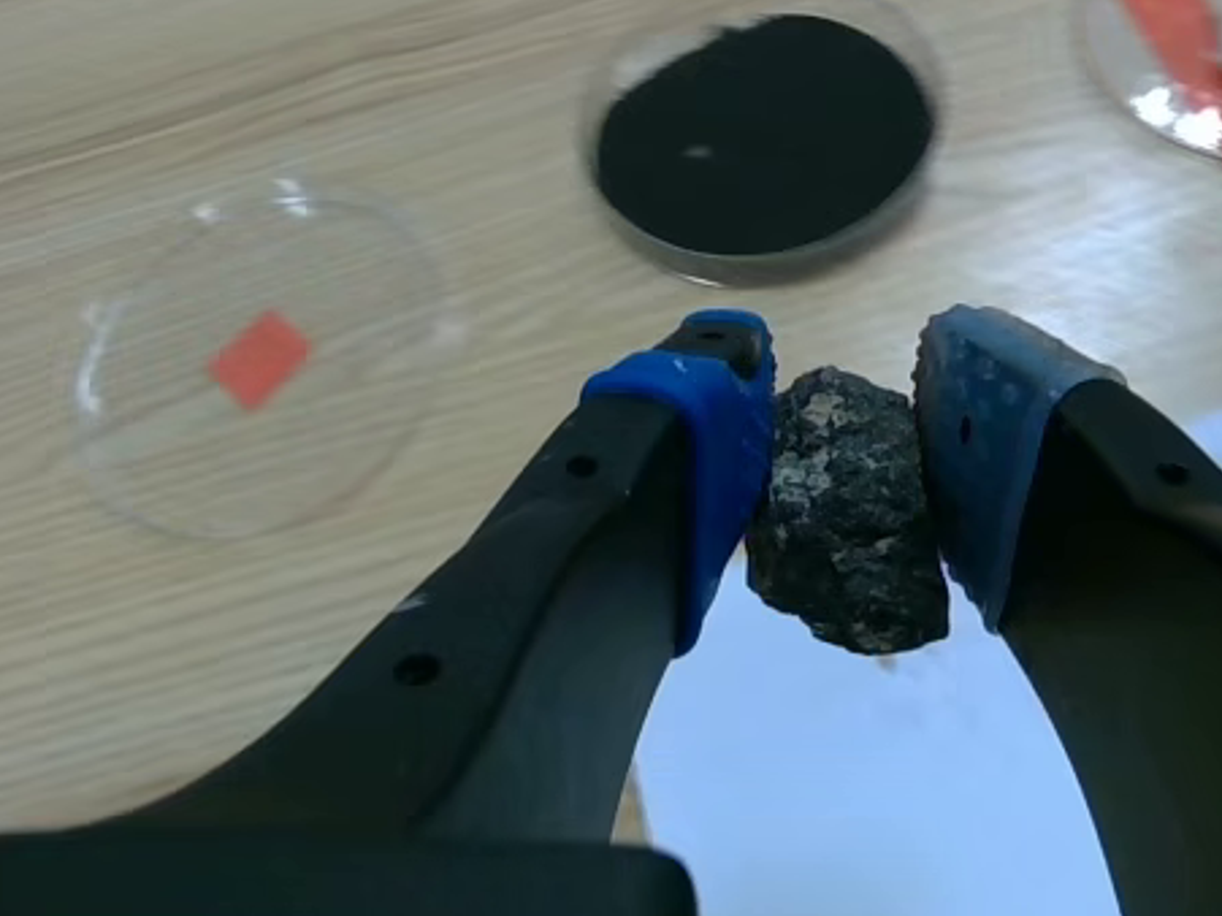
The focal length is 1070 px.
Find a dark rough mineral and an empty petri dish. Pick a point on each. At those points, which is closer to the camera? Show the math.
Dark rough mineral: at (849, 516), depth ≈ 13.5 cm
Empty petri dish: at (261, 359), depth ≈ 25.1 cm
Comparison: 13.5 < 25.1
Closer: dark rough mineral
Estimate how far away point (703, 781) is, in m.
0.195
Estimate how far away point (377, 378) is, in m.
0.245
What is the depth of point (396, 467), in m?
0.233
